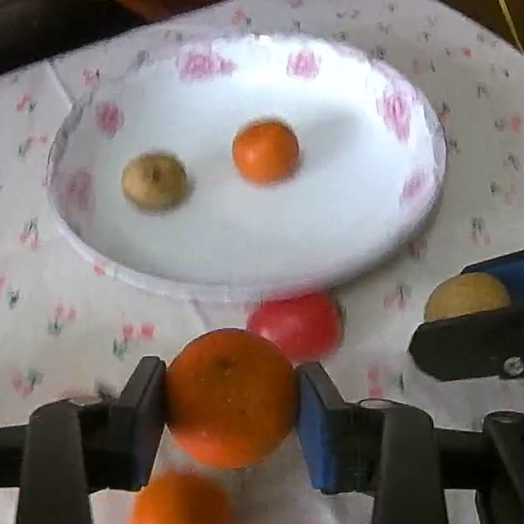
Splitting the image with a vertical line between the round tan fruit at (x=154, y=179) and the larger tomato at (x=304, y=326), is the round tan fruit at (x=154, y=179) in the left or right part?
left
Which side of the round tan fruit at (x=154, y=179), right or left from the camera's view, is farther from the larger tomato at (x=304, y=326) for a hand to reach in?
left
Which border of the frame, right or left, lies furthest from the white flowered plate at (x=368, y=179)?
left
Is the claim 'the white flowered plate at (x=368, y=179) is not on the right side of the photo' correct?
no
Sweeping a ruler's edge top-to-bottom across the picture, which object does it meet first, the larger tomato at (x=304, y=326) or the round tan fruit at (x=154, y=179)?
the round tan fruit
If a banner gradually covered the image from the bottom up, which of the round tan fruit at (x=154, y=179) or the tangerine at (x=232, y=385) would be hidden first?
the tangerine
